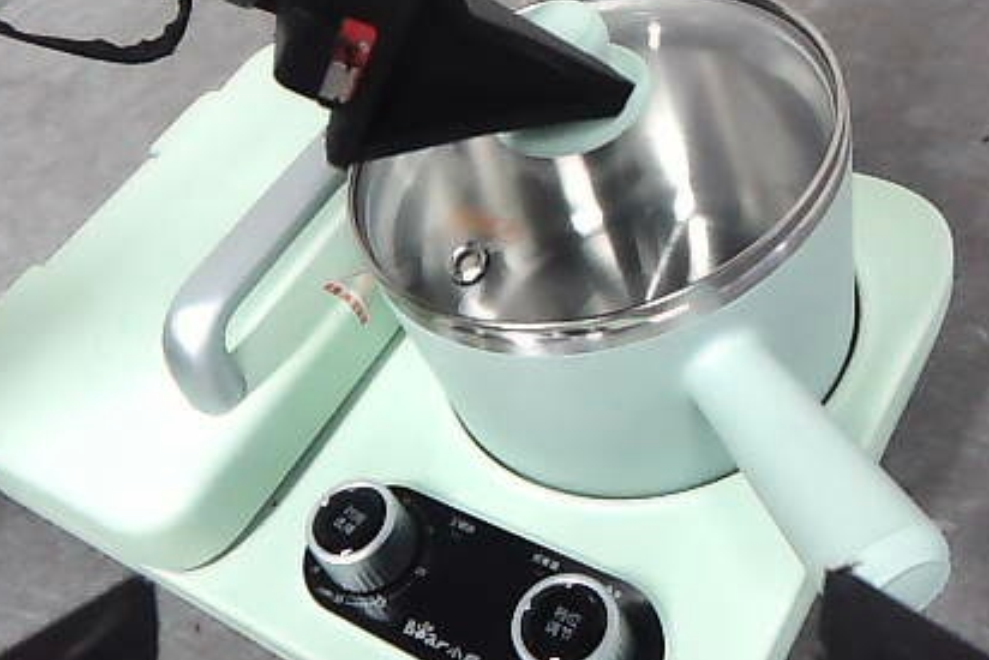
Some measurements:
Is the gripper going to be short of the steamer at (637,375) even after moving 0.3 m in the direction it points? Write 1 for yes and 0 for no.
Answer: 0
how far sideways is the steamer at (637,375) from the tool tip
Round it.
Answer: right 0.04 m
